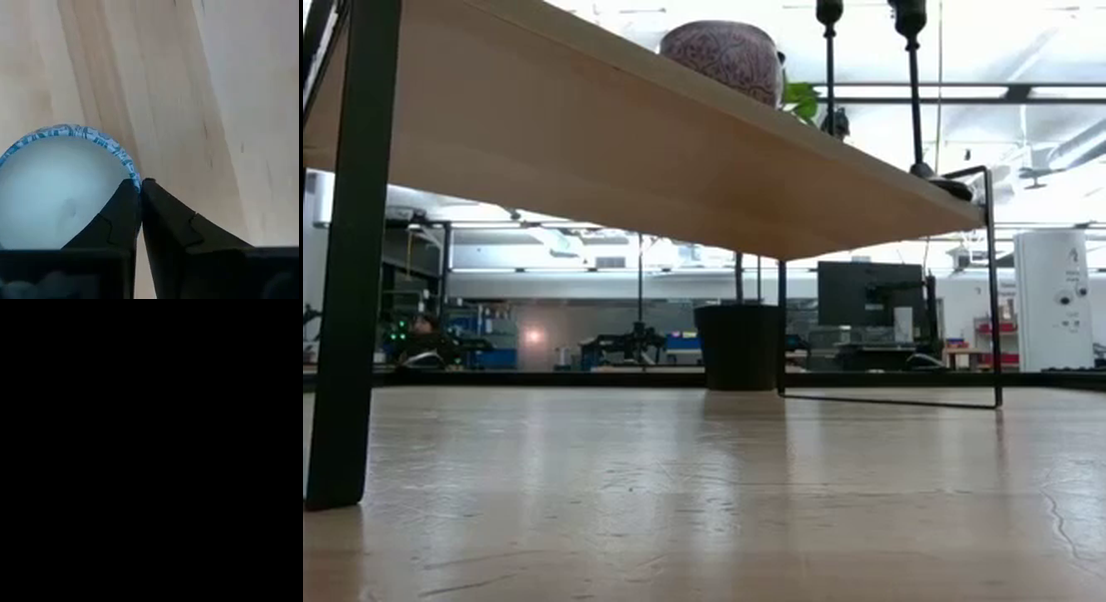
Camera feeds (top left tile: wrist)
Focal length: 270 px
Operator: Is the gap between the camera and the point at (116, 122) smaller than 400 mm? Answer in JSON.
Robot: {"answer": true}
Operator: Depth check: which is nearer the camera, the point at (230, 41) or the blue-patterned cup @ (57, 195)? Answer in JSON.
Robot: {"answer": "blue-patterned cup @ (57, 195)"}
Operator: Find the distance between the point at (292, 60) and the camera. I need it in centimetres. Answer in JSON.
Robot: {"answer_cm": 12.9}
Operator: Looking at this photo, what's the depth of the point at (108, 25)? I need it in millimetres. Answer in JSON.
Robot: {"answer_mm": 144}
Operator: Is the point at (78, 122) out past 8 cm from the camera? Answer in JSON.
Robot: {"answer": true}
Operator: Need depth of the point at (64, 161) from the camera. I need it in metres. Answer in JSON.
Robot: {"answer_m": 0.108}
